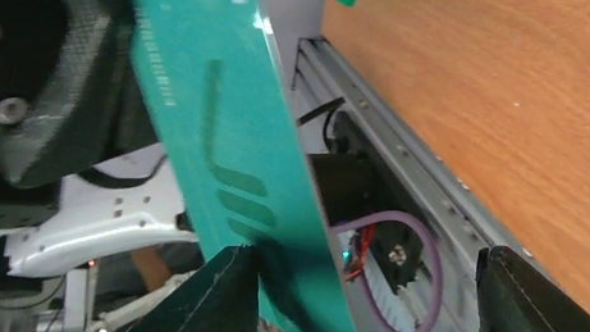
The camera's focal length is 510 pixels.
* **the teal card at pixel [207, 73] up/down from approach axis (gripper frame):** Up by 3.9 cm
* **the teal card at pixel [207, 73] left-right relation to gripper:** Left
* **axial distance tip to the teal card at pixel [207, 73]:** 0.5 cm
